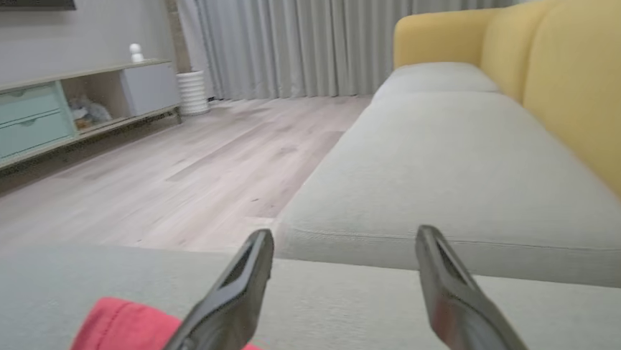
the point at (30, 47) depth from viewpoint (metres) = 2.2
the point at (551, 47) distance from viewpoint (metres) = 1.0
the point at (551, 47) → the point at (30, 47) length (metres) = 2.6
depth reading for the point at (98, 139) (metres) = 2.8
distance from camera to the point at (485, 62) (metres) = 2.1
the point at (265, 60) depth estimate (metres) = 3.7
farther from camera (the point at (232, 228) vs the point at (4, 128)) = point at (4, 128)
